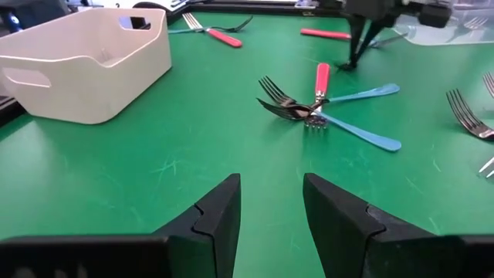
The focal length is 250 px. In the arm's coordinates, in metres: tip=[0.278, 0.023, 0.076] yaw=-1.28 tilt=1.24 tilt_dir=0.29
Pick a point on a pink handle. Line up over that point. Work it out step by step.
Pink handle: at (323, 66)
Spot straight below the gripper: (266, 270)
Error right in the image ~ 0.099 m
Error up in the image ~ 0.288 m
Image right, in the arm's axes = (cos(yaw), sin(yaw)) = (cos(-1.28), sin(-1.28)) = (0.287, -0.958)
Image up, in the arm's axes = (-sin(yaw), cos(yaw)) = (0.958, 0.287)
Move = error right * image right + error up * image up = 0.099 * (0.287, -0.958) + 0.288 * (0.958, 0.287) = (0.304, -0.012) m
Target = tip + move = (0.278, 0.023) + (0.304, -0.012) = (0.582, 0.011) m
Distance to move = sqrt(0.304**2 + (-0.012)**2) = 0.304 m
Lined up already (within 0.02 m)? 0.304 >= 0.02, so no
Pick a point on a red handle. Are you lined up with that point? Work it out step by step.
Red handle: at (230, 41)
Spot straight below the gripper: (266, 270)
Error right in the image ~ -0.049 m
Error up in the image ~ 0.409 m
Image right, in the arm's axes = (cos(yaw), sin(yaw)) = (cos(-1.28), sin(-1.28)) = (0.287, -0.958)
Image up, in the arm's axes = (-sin(yaw), cos(yaw)) = (0.958, 0.287)
Move = error right * image right + error up * image up = -0.049 * (0.287, -0.958) + 0.409 * (0.958, 0.287) = (0.378, 0.164) m
Target = tip + move = (0.278, 0.023) + (0.378, 0.164) = (0.656, 0.187) m
Distance to move = sqrt(0.378**2 + 0.164**2) = 0.412 m
Lined up (within 0.02 m)? 0.412 >= 0.02, so no
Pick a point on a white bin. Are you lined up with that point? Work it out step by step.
White bin: at (81, 64)
Spot straight below the gripper: (266, 270)
Error right in the image ~ -0.178 m
Error up in the image ~ 0.166 m
Image right, in the arm's axes = (cos(yaw), sin(yaw)) = (cos(-1.28), sin(-1.28)) = (0.287, -0.958)
Image up, in the arm's axes = (-sin(yaw), cos(yaw)) = (0.958, 0.287)
Move = error right * image right + error up * image up = -0.178 * (0.287, -0.958) + 0.166 * (0.958, 0.287) = (0.108, 0.218) m
Target = tip + move = (0.278, 0.023) + (0.108, 0.218) = (0.386, 0.241) m
Distance to move = sqrt(0.108**2 + 0.218**2) = 0.243 m
Lined up (within 0.02 m)? 0.243 >= 0.02, so no
